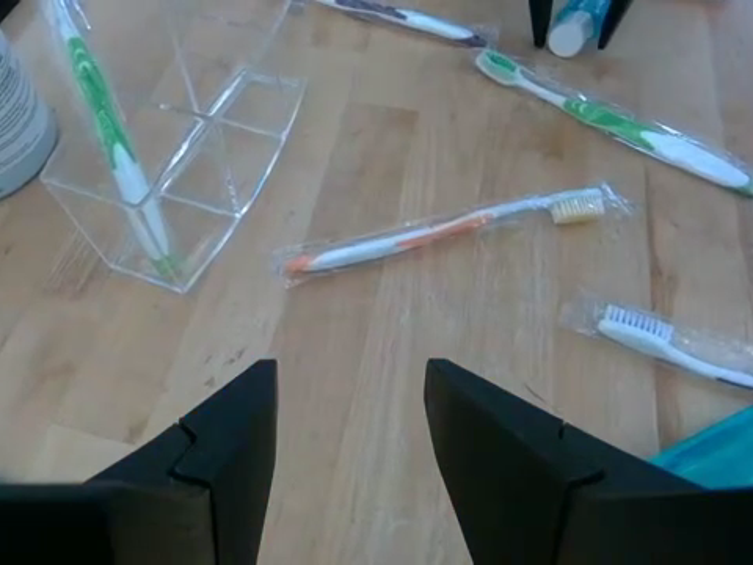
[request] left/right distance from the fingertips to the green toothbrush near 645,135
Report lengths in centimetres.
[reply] Right by 19.8 centimetres
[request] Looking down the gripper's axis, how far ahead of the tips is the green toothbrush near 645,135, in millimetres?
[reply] 223 millimetres
